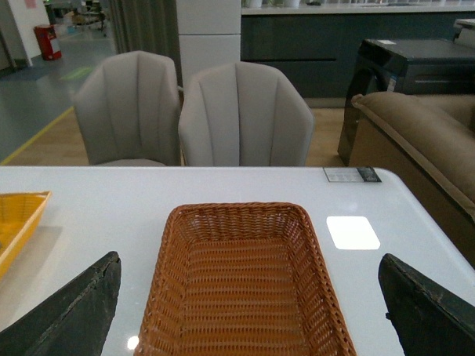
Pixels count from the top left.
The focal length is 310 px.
Question: Could you estimate how far the basket at (242, 303) is from the fingertips of the gripper in cm? Use a full sentence.
Answer: The basket at (242, 303) sits 38.9 cm from the gripper's fingertips.

